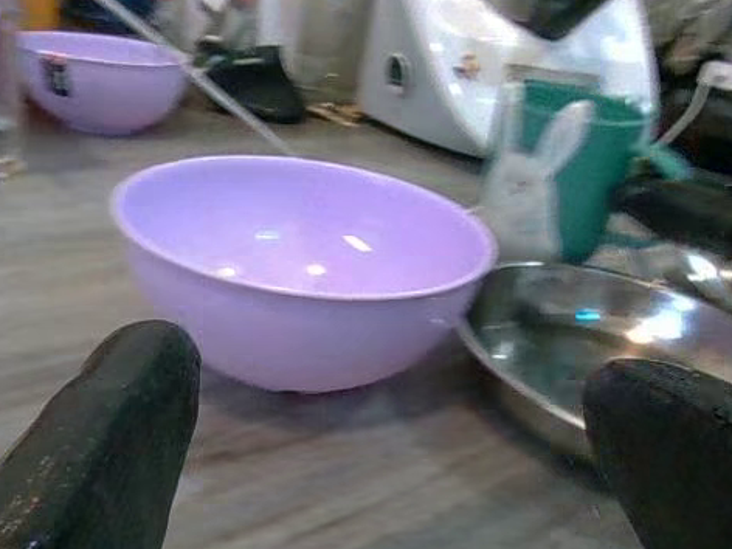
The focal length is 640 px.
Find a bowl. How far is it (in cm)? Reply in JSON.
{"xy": [312, 276], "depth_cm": 28.6}
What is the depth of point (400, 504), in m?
0.20
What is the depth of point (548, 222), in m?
0.34
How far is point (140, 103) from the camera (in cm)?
49.9
